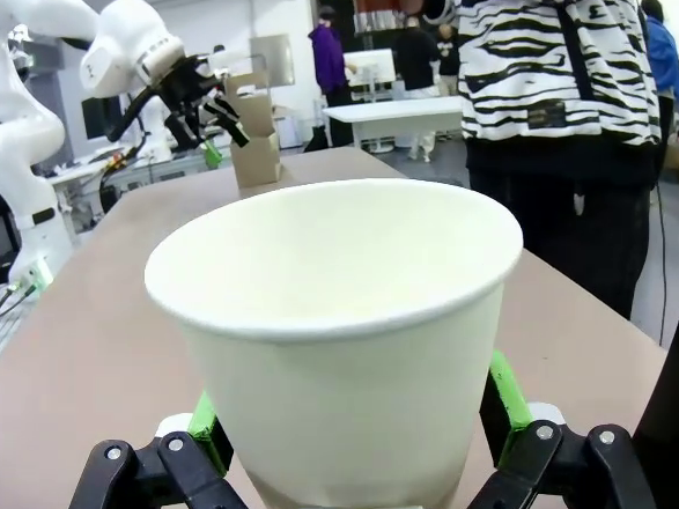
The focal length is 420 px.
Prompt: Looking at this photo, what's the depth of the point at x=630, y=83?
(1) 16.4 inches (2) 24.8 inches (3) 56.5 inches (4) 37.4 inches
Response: 1

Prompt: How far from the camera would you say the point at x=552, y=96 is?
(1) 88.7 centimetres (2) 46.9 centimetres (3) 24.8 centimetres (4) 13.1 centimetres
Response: 2

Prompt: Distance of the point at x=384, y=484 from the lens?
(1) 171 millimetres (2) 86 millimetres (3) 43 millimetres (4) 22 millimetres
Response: 2

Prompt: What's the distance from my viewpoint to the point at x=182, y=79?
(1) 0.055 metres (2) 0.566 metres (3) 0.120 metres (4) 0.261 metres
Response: 2

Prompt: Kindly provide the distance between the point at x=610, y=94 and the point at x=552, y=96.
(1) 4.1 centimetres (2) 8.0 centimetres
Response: 2

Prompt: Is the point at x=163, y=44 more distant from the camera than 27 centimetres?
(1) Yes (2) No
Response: 1

